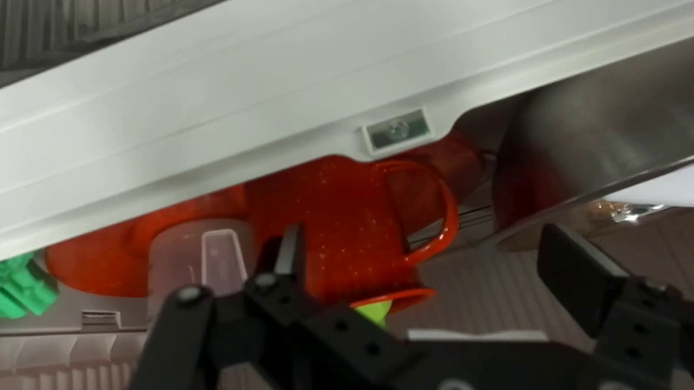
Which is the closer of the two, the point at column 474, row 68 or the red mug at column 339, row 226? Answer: the point at column 474, row 68
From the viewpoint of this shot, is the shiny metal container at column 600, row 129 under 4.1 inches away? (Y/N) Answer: N
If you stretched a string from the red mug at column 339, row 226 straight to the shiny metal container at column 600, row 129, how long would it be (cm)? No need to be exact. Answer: ~12 centimeters
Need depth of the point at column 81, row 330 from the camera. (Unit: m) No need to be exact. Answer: ~0.27 meters
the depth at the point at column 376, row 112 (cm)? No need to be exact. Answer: ~14 centimeters
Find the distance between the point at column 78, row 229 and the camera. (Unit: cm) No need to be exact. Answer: ~15 centimeters
